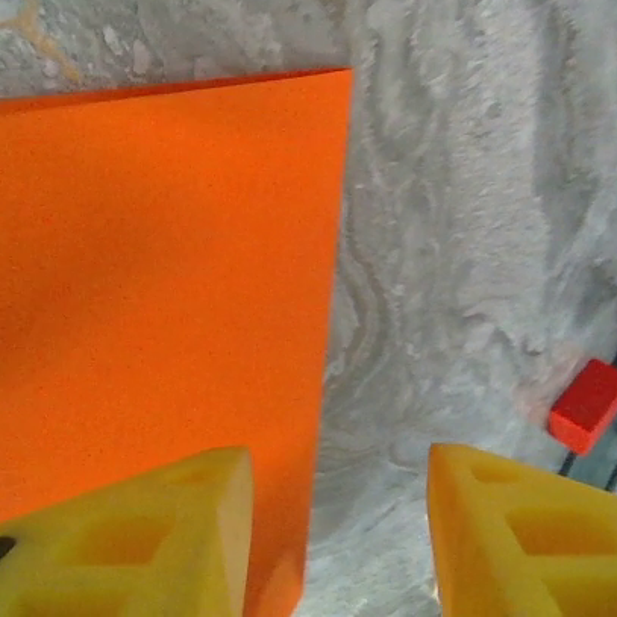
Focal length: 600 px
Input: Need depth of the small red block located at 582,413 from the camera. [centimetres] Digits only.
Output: 39.8
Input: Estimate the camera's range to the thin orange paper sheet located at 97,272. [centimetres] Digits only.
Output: 10.8
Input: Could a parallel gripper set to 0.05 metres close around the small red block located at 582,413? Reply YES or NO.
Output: YES
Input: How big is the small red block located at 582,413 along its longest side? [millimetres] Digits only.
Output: 64
